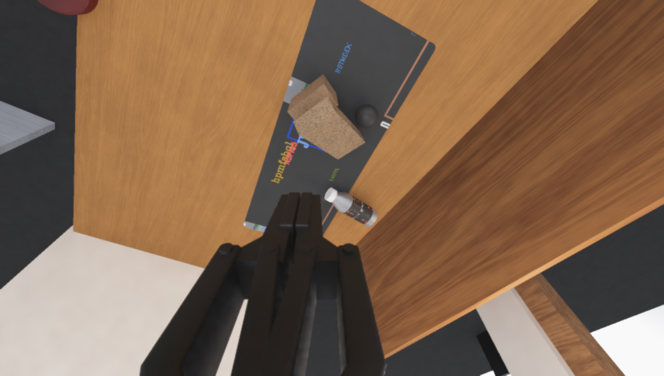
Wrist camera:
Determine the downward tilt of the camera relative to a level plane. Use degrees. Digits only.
53
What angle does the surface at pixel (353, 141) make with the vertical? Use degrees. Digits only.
53
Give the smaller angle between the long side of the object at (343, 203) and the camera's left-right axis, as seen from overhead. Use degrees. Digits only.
37
